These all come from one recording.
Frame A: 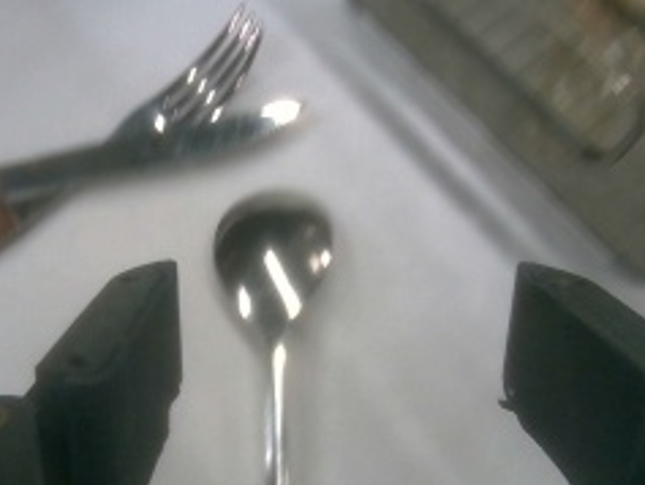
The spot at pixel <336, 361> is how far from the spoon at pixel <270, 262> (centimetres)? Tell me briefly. About 3.7cm.
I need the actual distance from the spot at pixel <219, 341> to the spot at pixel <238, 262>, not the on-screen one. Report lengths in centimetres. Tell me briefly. Just about 2.6cm.
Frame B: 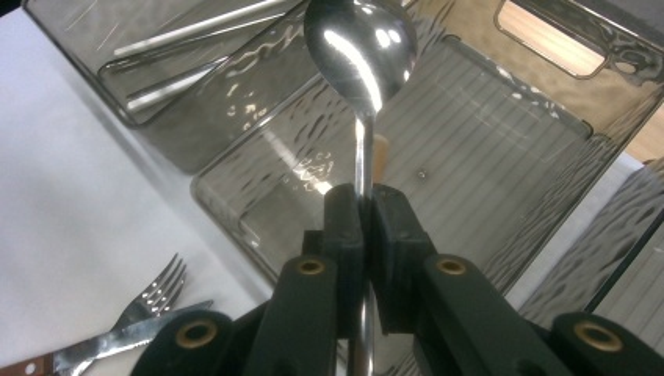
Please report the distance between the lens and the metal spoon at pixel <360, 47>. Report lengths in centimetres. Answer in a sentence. The camera is 8.8cm from the metal spoon at pixel <360, 47>.
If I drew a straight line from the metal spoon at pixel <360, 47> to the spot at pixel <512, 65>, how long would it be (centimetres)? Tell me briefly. Somewhere around 25.6cm.
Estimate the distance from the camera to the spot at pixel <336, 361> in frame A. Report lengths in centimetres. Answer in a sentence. That's 17.9cm.
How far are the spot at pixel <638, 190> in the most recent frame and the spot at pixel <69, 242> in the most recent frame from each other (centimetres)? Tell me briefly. About 40.1cm.
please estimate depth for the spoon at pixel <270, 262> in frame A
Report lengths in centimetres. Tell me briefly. 18.9cm from the camera.
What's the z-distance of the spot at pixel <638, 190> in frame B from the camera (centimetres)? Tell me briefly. 22.2cm.
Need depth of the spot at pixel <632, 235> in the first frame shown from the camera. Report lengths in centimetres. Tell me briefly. Roughly 16.9cm.
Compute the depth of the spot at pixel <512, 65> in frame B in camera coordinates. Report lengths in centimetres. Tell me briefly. About 28.7cm.
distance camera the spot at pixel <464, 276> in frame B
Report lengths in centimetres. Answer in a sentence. That's 6.6cm.
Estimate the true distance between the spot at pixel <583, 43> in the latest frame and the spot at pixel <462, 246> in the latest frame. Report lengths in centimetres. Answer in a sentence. I get 16.4cm.
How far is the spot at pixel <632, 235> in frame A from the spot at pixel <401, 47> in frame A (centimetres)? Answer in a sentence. It's about 10.0cm.
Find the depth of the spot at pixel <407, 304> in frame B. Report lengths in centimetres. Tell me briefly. 7.6cm from the camera.
